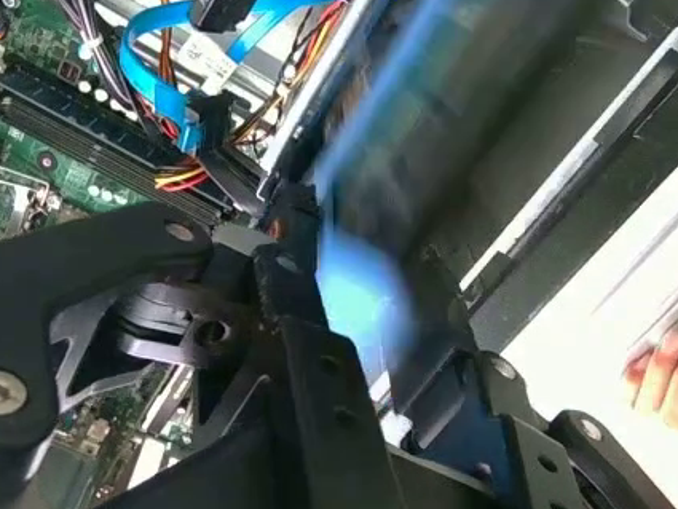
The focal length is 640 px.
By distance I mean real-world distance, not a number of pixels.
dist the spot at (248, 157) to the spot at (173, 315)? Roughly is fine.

20 cm

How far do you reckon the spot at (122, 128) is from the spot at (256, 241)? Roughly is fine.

24 cm

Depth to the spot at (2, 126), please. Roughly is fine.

35 cm

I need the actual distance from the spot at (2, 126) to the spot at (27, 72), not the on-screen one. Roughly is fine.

4 cm

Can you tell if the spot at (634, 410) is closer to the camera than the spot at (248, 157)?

No

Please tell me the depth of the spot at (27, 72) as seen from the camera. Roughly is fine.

33 cm

